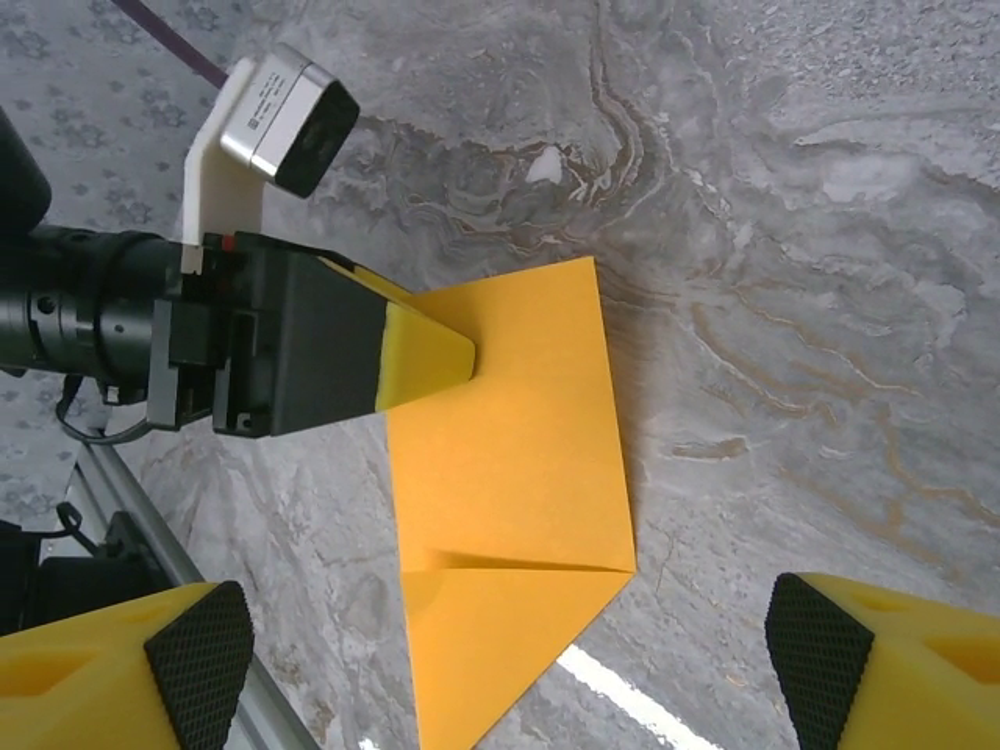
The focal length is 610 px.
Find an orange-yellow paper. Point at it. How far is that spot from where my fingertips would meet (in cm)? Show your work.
Where the fingertips would meet: pixel (509, 606), depth ≈ 9.3 cm
Orange-yellow paper: pixel (508, 472), depth ≈ 22.0 cm
Ahead = object depth - fingertip depth = 22.0 - 9.3 = 12.7 cm
Right of the fingertips ≈ 0.1 cm
Down from the fingertips ≈ 0.0 cm
Straight-line distance = sqrt(ahead^2 + right^2 + down^2) = sqrt(12.7^2 + 0.1^2 + 0.0^2) = 12.7 cm
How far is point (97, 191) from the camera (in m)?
0.647
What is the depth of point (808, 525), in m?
0.168
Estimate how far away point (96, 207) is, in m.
0.649
